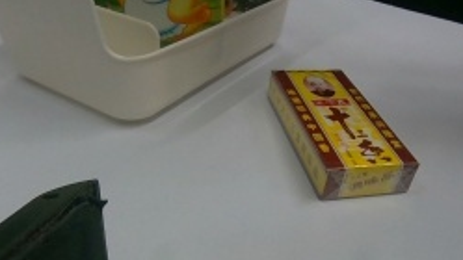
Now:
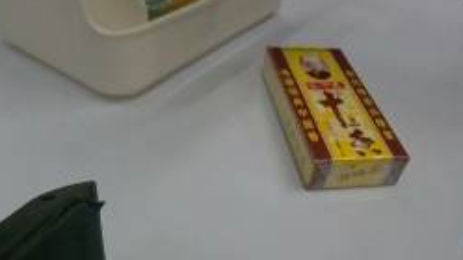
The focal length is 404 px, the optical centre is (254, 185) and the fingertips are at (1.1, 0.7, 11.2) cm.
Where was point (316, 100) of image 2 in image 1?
[323, 115]
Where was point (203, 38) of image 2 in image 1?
[210, 64]
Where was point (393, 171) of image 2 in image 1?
[404, 178]
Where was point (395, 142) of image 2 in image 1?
[403, 150]
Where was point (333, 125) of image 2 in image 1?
[342, 137]
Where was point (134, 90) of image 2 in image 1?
[148, 114]
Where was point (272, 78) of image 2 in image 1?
[278, 99]
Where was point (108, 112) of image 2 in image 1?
[122, 136]
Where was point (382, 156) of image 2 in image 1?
[392, 163]
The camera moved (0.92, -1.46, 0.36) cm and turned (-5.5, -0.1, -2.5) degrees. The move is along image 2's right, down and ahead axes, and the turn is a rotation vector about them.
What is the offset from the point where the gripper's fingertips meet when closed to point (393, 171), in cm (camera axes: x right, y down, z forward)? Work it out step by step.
In image 1: (404, 178)
Lens distortion: small
Without the rotation = (404, 178) rotated by (5.5, 0.1, 2.5) degrees = (407, 146)
Shift in y = 146 - 171 = -25 px
Pixels from centre = 146 - 185 = -39 px
Depth = (focal length × move down - pixels from centre × move ahead) / shift = (404 × (-1.46) - (-39) × 0.36) / (-25) = (-589.84 - (-14.04)) / (-25) = -575.8 / (-25) = 23.0 cm
Right of the camera = (x - centre x) × depth / focal length = (393 - 254) × 23.0 / 404 = 7.9 cm
Down from the camera = (y - centre y) × depth / focal length = (171 - 185) × 23.0 / 404 = -0.8 cm
Offset = (right, down, depth) - fingertips = (7.9, -0.8, 23.0) - (1.1, 0.7, 11.2) = (6.8, -1.5, 11.8) cm
Between the fingers? no
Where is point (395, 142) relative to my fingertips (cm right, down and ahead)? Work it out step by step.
In image 1: (403, 150)
Lens distortion: small
Without the rotation = (403, 150) rotated by (5.5, 0.1, 2.5) degrees = (408, 117)
Shift in y = 117 - 142 = -25 px
Pixels from centre = 117 - 185 = -68 px
Depth = (focal length × move down - pixels from centre × move ahead) / shift = (404 × (-1.46) - (-68) × 0.36) / (-25) = (-589.84 - (-24.48)) / (-25) = -565.36 / (-25) = 22.6 cm
Right of the camera = (x - centre x) × depth / focal length = (395 - 254) × 22.6 / 404 = 7.9 cm
Down from the camera = (y - centre y) × depth / focal length = (142 - 185) × 22.6 / 404 = -2.4 cm
Offset = (right, down, depth) - fingertips = (7.9, -2.4, 22.6) - (1.1, 0.7, 11.2) = (6.8, -3.1, 11.4) cm
Between the fingers? no
